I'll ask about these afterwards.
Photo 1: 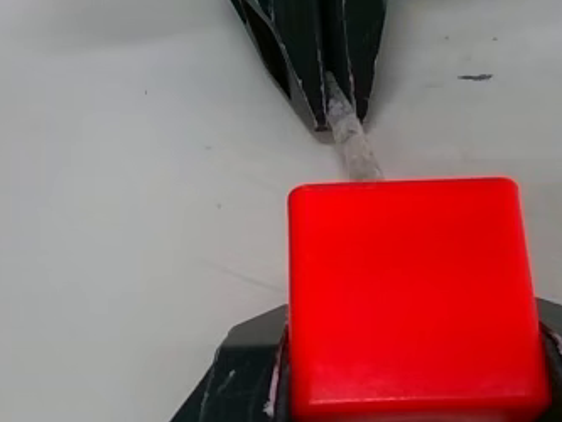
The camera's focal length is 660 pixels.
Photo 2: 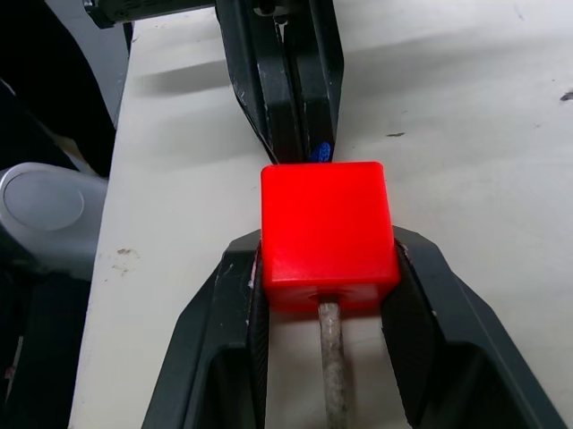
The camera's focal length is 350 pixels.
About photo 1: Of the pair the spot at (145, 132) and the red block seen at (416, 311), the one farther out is the spot at (145, 132).
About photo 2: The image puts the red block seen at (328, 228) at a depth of 3in.
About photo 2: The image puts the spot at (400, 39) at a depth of 6in.
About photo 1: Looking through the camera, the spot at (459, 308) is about 3in away.
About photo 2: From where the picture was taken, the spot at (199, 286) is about 4in away.
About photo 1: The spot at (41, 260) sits 5in from the camera.
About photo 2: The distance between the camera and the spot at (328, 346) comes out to 3in.
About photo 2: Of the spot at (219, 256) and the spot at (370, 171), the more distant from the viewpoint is the spot at (219, 256).
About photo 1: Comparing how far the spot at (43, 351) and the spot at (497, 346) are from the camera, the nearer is the spot at (497, 346).
